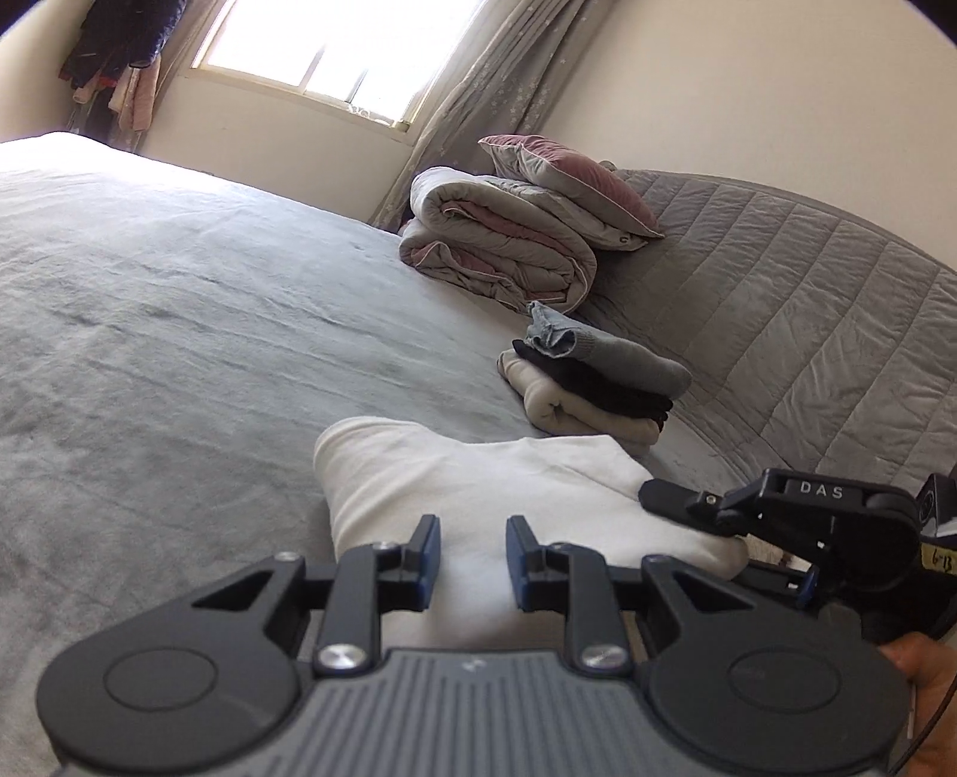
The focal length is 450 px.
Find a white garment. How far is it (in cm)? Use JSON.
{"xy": [553, 408], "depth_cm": 50.8}
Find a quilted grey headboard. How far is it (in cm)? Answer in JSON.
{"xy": [812, 327], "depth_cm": 68.6}
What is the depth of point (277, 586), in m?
0.077
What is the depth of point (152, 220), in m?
0.532
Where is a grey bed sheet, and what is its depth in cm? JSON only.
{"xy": [187, 324], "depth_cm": 33.6}
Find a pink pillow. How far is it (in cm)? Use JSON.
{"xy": [536, 160], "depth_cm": 105.6}
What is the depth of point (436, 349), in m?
0.570
